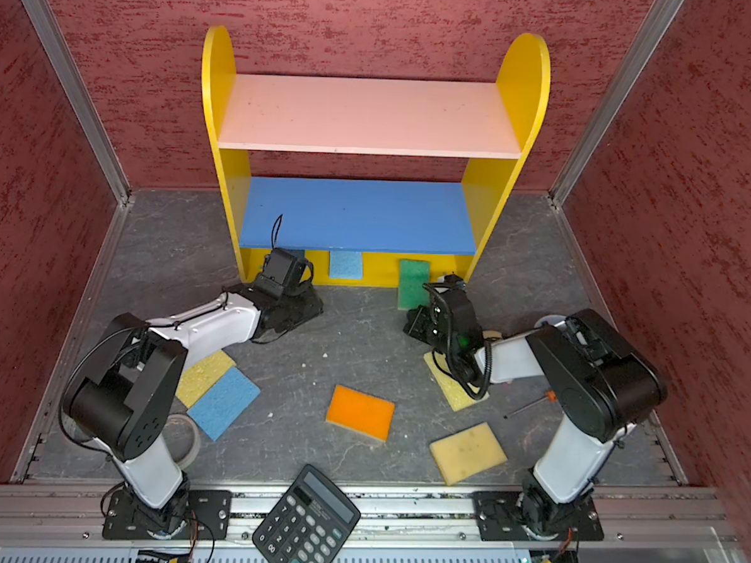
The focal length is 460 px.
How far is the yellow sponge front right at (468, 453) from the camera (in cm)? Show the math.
Real size ≈ 11.7 cm
Edges: (438, 465), (497, 441)
Apparent size = sqrt((497 - 438)^2 + (465 - 441)^2) = 64 px
Distance from the camera = focal length * real size / apparent size = 460 * 11.7 / 64 = 84.1 cm
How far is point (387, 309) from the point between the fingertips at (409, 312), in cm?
4.8
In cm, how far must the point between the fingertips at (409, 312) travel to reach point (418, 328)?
10.7
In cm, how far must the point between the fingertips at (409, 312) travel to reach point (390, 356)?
11.2
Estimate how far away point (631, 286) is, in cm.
99.4
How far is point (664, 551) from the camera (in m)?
0.769
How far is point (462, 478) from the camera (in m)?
0.784
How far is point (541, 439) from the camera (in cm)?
84.4
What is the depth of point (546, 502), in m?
0.655
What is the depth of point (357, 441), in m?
0.832
